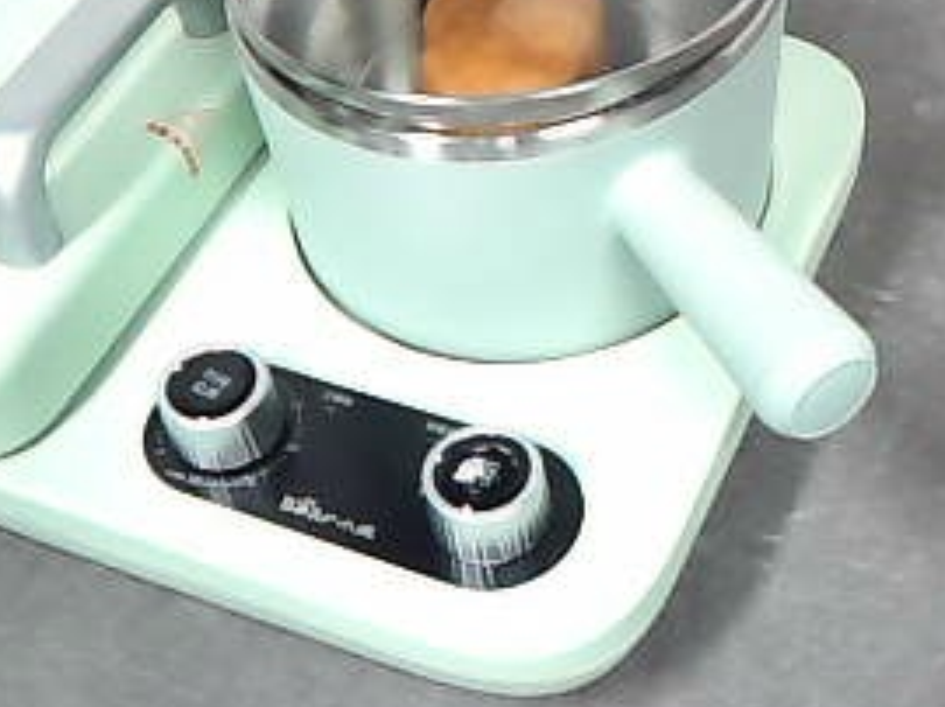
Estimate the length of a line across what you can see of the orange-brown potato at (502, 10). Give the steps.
Real size: about 5.0 cm
Opposite edges: (425, 10), (603, 10)
Size in pixels = 603 - 425 = 178 px
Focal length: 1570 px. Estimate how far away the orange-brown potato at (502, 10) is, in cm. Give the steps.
Distance from the camera = focal length * real size / size in pixels = 1570 * 5.0 / 178 = 44.1 cm
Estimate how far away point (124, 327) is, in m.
0.481
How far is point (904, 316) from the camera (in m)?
0.522
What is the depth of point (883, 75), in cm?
59.2
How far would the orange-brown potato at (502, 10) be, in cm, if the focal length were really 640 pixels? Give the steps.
Distance from the camera = focal length * real size / size in pixels = 640 * 5.0 / 178 = 18.0 cm
